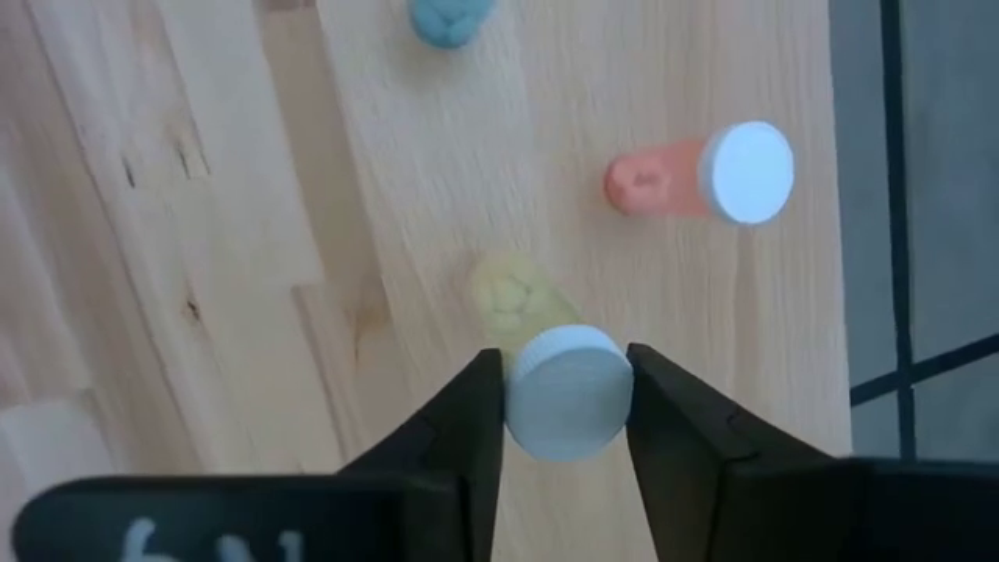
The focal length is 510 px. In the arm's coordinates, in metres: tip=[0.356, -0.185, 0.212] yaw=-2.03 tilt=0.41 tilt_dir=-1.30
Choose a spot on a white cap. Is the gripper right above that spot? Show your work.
White cap: at (568, 389)
Spot straight below the gripper: (556, 372)
Gap right in the image: about -0.004 m
Gap up in the image: about 0.000 m
Image right, in the arm's axes = (cos(yaw), sin(yaw)) = (cos(-2.03), sin(-2.03)) = (-0.443, -0.896)
Image up, in the arm's axes = (-sin(yaw), cos(yaw)) = (0.896, -0.443)
Move = gap right * image right + gap up * image up = -0.004 * (-0.443, -0.896) + 0.000 * (0.896, -0.443) = (0.002, 0.004) m
New position = tip + move = (0.356, -0.185) + (0.002, 0.004) = (0.358, -0.181) m
Distance to move = sqrt(0.002^2 + 0.004^2) = 0.004 m
Lined up (within 0.02 m)? 0.004 < 0.02, so yes
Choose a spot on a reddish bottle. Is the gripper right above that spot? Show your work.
Reddish bottle: at (648, 181)
Spot straight below the gripper: (556, 372)
Gap right in the image: about 0.055 m
Gap up in the image: about 0.049 m
Image right, in the arm's axes = (cos(yaw), sin(yaw)) = (cos(-2.03), sin(-2.03)) = (-0.443, -0.896)
Image up, in the arm's axes = (-sin(yaw), cos(yaw)) = (0.896, -0.443)
Move = gap right * image right + gap up * image up = 0.055 * (-0.443, -0.896) + 0.049 * (0.896, -0.443) = (0.020, -0.071) m
New position = tip + move = (0.356, -0.185) + (0.020, -0.071) = (0.376, -0.256) m
Distance to move = sqrt(0.020^2 + (-0.071)^2) = 0.074 m
Lined up (within 0.02 m)? 0.074 >= 0.02, so no
